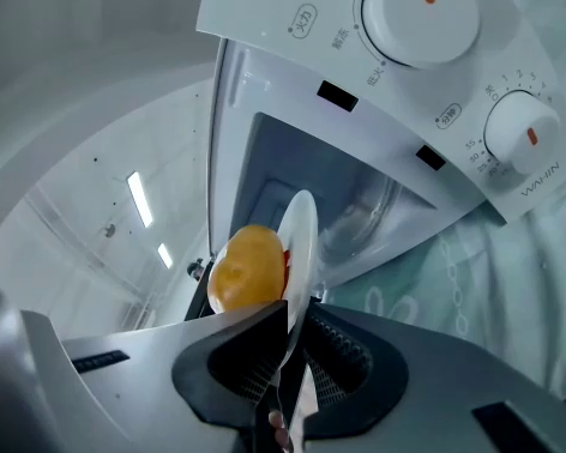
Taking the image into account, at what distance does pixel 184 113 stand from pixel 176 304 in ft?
15.150

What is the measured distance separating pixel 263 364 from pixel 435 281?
0.182 m

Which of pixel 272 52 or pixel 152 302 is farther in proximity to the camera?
pixel 152 302

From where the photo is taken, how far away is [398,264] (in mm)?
211

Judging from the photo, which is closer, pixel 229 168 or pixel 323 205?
pixel 229 168

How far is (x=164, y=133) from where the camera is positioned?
2984 mm

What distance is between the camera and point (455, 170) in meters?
0.094

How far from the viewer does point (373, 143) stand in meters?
0.103

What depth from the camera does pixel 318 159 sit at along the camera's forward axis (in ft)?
1.332

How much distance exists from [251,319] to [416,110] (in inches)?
5.61

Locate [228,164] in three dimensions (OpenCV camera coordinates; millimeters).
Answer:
(-48, -53, 150)

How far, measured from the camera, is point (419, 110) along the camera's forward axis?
72 millimetres

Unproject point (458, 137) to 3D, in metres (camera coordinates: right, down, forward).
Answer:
(0.103, -0.051, 0.071)

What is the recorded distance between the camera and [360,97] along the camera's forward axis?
0.081m

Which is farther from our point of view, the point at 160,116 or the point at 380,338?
the point at 160,116

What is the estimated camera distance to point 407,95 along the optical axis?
0.068 meters

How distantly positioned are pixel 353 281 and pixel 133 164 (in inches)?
150.30
